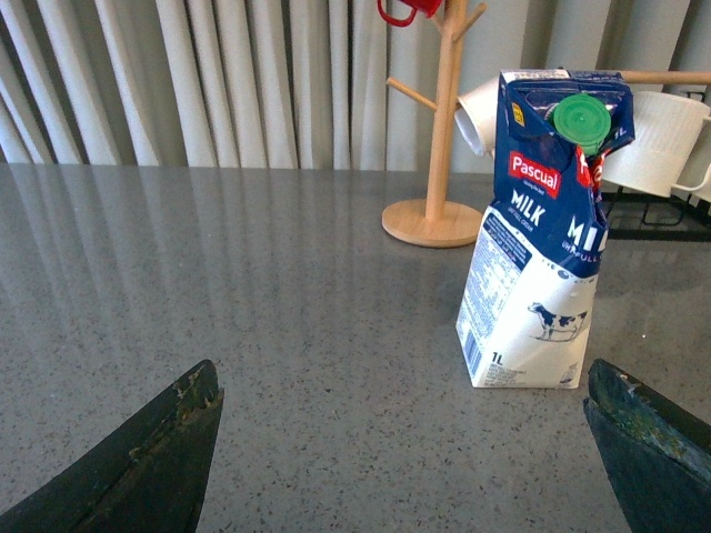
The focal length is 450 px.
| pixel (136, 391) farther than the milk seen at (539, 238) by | 1.8 in |
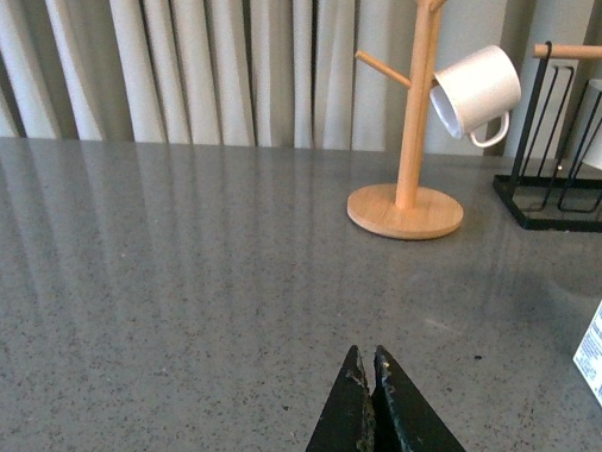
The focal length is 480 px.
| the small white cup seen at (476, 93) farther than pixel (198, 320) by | 3.5 in |
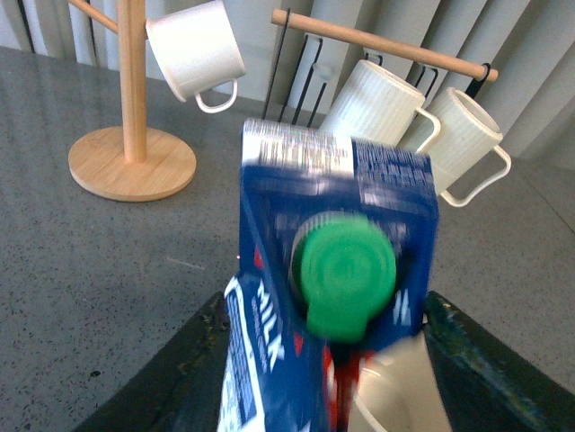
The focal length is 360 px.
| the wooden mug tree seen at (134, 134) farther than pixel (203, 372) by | 11.3 in |
